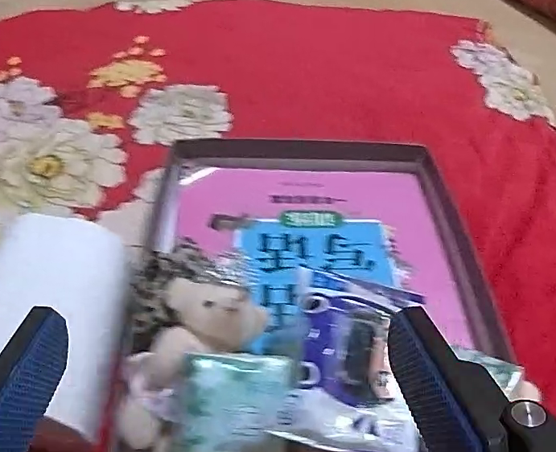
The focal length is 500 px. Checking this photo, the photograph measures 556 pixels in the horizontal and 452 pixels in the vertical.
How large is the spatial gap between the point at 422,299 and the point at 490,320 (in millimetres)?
51

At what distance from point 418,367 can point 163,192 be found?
0.30 metres

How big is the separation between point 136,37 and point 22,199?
331mm

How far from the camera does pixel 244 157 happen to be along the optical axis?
0.42 meters

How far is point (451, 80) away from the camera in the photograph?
0.58 metres

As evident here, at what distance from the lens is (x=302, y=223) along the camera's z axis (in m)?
0.39

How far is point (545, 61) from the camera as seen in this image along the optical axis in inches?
26.10

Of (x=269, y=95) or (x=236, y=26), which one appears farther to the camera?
(x=236, y=26)

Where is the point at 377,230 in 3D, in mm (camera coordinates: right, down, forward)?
(79, 4, 387)

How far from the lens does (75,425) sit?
0.717ft

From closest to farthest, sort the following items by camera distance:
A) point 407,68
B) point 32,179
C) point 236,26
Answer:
point 32,179 < point 407,68 < point 236,26

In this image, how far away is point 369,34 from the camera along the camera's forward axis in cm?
64.9

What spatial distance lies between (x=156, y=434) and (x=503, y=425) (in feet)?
0.66

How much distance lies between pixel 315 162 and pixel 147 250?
0.17 meters

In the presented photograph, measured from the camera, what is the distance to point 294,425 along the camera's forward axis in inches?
8.19

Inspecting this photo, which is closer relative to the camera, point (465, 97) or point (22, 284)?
point (22, 284)

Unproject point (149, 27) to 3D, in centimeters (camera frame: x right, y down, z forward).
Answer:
(-18.0, -28.0, 64.5)

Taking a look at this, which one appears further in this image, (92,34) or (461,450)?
(92,34)

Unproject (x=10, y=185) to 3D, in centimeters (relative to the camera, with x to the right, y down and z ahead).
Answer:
(-25.0, -3.4, 41.7)

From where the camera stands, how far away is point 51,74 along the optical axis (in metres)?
0.57

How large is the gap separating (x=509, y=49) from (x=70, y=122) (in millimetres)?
644

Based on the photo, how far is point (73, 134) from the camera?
0.48 m

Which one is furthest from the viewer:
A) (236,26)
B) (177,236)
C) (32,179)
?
(236,26)
